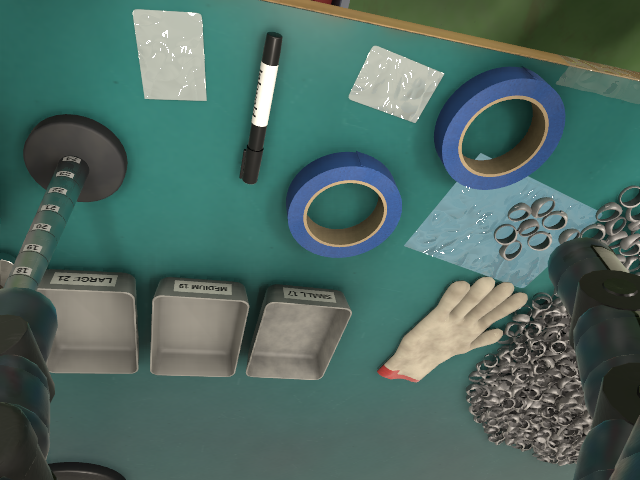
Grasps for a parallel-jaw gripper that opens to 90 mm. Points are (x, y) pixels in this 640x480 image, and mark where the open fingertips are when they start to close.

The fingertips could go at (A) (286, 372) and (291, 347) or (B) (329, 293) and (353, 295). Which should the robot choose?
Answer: A

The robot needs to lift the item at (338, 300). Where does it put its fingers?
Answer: [[313, 331], [344, 337]]

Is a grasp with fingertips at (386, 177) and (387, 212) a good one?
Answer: No

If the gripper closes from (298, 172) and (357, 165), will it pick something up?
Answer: No

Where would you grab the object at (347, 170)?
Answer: [[277, 220], [318, 209]]

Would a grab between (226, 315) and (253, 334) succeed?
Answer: Yes

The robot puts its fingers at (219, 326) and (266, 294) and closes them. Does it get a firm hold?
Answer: No

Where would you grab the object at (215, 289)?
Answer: [[233, 302], [254, 305]]

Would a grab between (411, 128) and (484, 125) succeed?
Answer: Yes

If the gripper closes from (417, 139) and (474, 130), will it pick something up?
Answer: Yes

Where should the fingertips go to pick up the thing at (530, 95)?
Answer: [[436, 173], [472, 145]]

